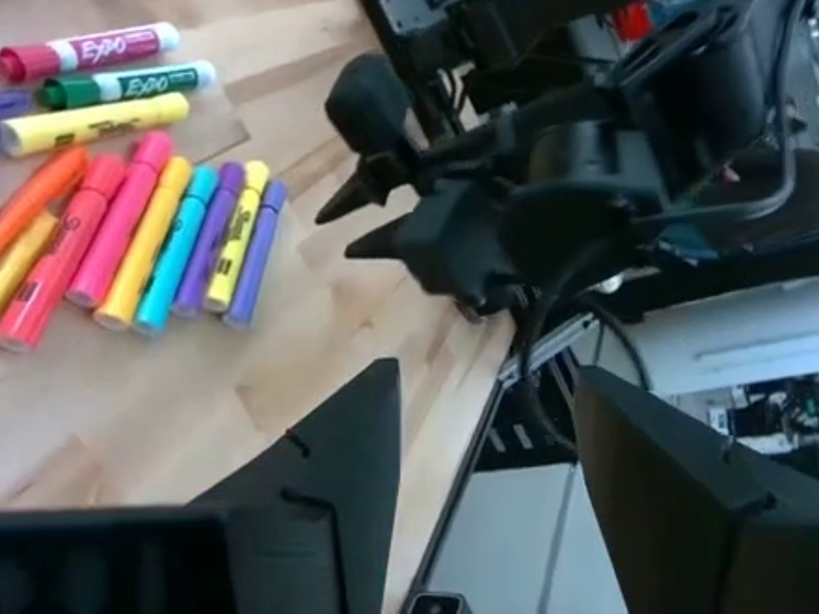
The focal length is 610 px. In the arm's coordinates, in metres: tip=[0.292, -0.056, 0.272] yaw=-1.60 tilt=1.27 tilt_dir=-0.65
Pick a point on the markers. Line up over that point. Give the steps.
Markers: pixel (118, 226)
Going straight down, the gripper lands: left of the image
Offset right in the image ≈ 0.053 m
Offset up in the image ≈ 0.158 m
Image right, in the arm's axes = (cos(yaw), sin(yaw)) = (cos(-1.60), sin(-1.60)) = (-0.029, -1.000)
Image up, in the arm's axes = (-sin(yaw), cos(yaw)) = (1.000, -0.029)
Move = offset right × image right + offset up × image up = 0.053 × (-0.029, -1.000) + 0.158 × (1.000, -0.029) = (0.156, -0.058) m
Goal = tip + move = (0.292, -0.056) + (0.156, -0.058) = (0.448, -0.114) m
Distance to move = √(0.156² + (-0.058)²) = 0.166 m
Lined up already (within 0.02 m)? 0.166 ≥ 0.02, so no
